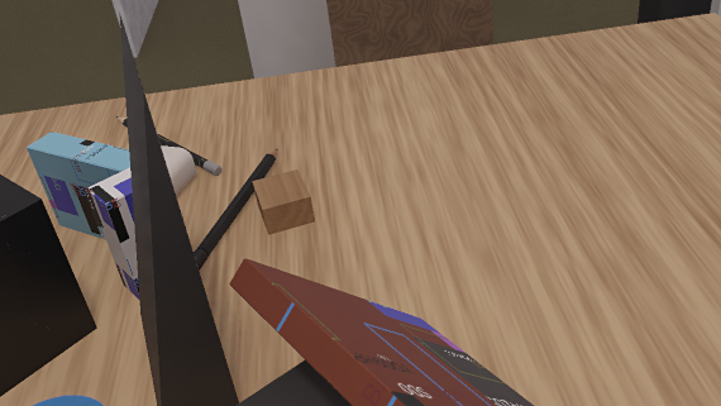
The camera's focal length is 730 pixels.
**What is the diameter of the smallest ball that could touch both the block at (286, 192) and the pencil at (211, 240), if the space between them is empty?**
0.3 inches.

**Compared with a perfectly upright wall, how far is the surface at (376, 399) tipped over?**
48°.

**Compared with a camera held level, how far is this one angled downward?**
36°.

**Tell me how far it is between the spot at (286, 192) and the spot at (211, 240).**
2.2 inches.

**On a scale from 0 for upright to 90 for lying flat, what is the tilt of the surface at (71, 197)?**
0°.

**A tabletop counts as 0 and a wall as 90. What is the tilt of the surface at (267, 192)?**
0°.

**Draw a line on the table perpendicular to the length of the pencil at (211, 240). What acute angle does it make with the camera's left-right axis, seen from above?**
22°.

